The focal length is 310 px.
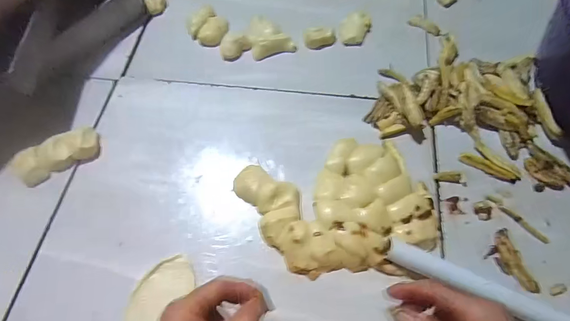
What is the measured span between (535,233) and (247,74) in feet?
1.501

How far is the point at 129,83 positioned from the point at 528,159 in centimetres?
60.1

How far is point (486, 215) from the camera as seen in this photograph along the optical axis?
1.298ft

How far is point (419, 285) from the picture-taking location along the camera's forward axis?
283 millimetres

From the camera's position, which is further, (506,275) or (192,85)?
(192,85)

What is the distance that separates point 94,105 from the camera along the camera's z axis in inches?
19.74

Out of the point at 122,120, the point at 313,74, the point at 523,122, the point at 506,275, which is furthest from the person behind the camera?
the point at 313,74

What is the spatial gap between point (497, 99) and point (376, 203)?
9.21 inches

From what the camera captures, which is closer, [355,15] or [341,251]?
[341,251]

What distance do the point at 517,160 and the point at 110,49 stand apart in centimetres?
65.3

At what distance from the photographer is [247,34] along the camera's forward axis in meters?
0.536

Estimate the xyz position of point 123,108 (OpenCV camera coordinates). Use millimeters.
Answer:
(-248, -80, 484)

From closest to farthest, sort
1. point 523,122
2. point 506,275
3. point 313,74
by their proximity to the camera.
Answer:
1. point 506,275
2. point 523,122
3. point 313,74

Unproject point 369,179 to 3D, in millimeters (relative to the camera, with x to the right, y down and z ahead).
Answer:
(109, 24, 406)

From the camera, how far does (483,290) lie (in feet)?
1.137

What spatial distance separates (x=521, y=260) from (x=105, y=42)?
67.5 cm

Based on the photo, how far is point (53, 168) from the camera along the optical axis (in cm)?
44.2

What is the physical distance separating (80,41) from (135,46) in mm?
81

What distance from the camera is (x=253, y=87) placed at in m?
0.517

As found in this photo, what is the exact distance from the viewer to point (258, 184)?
0.410 metres

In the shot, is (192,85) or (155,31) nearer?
(192,85)

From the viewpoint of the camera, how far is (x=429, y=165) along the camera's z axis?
0.437 metres

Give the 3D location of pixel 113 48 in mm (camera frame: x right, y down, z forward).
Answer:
(-296, -192, 542)
